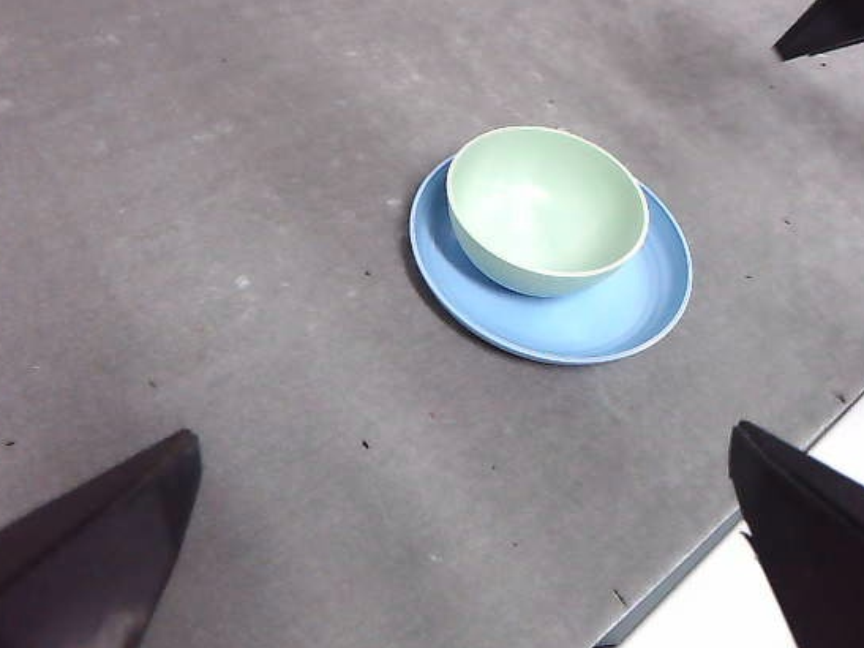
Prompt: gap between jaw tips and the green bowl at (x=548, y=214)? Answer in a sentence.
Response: That's about 0.429 metres.

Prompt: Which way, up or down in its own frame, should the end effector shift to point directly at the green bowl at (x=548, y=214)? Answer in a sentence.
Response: To aim directly at the green bowl at (x=548, y=214), the end effector must shift, in its own frame, down.

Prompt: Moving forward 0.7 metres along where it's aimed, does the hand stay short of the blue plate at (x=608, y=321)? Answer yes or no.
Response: no

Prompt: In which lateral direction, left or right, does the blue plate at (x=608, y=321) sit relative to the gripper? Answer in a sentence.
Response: Pretty sure it's right.

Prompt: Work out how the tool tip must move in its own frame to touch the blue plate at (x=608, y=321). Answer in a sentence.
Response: Shift 0.094 metres right, 0.129 metres down and 0.338 metres forward.

